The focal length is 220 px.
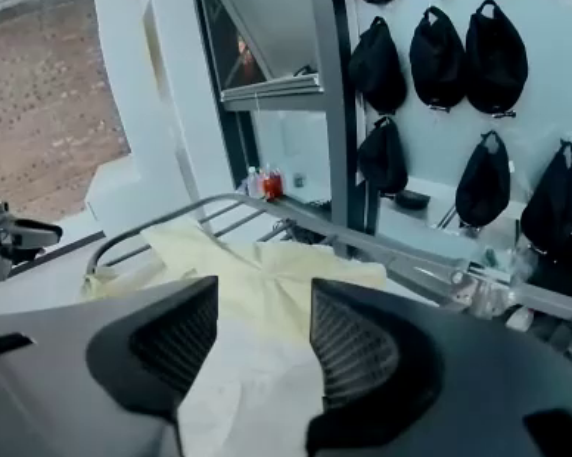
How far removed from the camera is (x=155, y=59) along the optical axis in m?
0.92

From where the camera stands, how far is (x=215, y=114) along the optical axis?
1249 mm

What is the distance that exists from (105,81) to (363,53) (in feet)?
7.53

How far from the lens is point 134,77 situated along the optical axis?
0.86m

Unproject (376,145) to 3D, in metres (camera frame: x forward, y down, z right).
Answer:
(0.633, -0.245, 0.285)

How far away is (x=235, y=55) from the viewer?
3.518ft

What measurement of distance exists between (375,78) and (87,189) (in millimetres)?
2572

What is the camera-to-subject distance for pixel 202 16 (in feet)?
2.81

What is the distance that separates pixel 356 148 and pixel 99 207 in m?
1.38

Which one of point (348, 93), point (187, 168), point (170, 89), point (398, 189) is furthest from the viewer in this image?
point (187, 168)

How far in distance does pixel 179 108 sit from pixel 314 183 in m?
0.93

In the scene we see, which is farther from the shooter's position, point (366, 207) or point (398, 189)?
point (366, 207)

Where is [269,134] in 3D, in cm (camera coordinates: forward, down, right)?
(137.5, -61.4, -10.7)

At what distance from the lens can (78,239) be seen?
73.35 inches

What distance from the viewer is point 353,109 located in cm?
62.6

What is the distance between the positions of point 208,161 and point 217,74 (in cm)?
56.5

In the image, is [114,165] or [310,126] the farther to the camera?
[114,165]

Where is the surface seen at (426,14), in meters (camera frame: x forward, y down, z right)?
(0.351, -0.507, 0.381)

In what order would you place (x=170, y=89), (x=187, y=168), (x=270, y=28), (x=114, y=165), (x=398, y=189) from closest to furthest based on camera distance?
(x=398, y=189), (x=270, y=28), (x=170, y=89), (x=187, y=168), (x=114, y=165)

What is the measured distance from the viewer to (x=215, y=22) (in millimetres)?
901

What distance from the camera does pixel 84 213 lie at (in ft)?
5.96

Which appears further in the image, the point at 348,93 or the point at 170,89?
the point at 170,89

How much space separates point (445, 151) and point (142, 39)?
1.50 m
